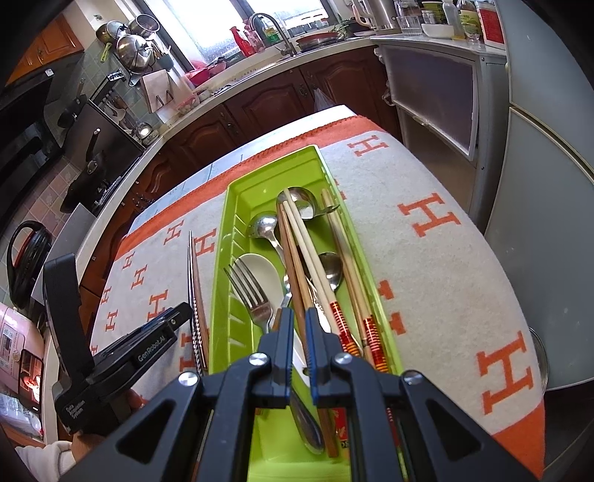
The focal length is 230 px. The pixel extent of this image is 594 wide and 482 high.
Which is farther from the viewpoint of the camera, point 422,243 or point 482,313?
point 422,243

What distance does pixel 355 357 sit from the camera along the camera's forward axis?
7.9 centimetres

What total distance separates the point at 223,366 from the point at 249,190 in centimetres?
20.6

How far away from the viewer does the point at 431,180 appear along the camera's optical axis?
20.3 cm

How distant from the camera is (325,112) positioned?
0.417 m

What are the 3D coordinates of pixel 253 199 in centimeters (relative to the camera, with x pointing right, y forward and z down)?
(-5.7, 27.9, -7.2)

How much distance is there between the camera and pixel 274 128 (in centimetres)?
93.1

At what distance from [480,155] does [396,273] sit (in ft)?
1.834

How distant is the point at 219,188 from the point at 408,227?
31.7cm

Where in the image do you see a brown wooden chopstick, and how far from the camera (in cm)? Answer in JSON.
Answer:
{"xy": [290, 252], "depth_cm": 19.9}

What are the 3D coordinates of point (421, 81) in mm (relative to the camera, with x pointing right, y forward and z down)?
(412, 502, -580)

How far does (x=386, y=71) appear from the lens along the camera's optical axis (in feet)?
2.350

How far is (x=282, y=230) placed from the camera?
21.5cm

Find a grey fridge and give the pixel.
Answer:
[550, 185]

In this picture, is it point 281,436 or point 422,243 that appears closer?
point 281,436

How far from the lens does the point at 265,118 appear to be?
88.8 centimetres

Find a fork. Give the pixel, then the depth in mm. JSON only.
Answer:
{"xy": [252, 292], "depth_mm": 180}

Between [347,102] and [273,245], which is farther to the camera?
[347,102]

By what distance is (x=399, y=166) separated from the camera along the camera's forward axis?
23.1 cm

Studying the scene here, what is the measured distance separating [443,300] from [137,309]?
39.7 cm
